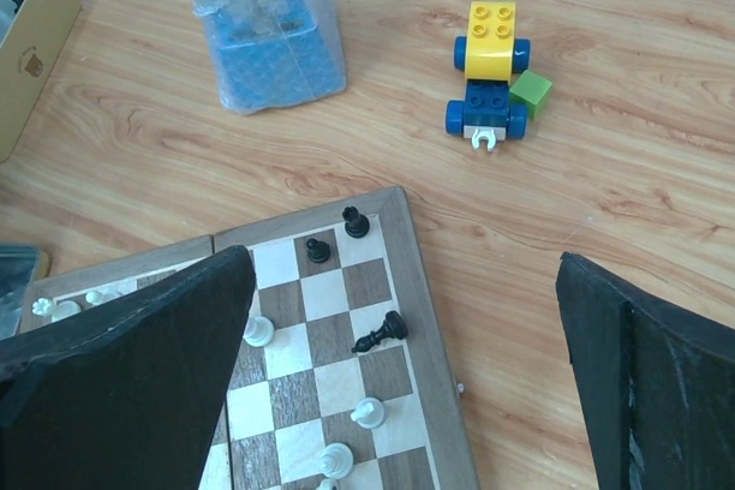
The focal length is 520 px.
* **the yellow block at (490, 18) sideways distance from gripper:** 51 mm to the right
* **gripper proximity winner the chessboard at (299, 384) vs the blue block at (486, 94):** the chessboard
* **approach-axis distance from the gripper tips to the yellow block at (490, 18):** 243 mm
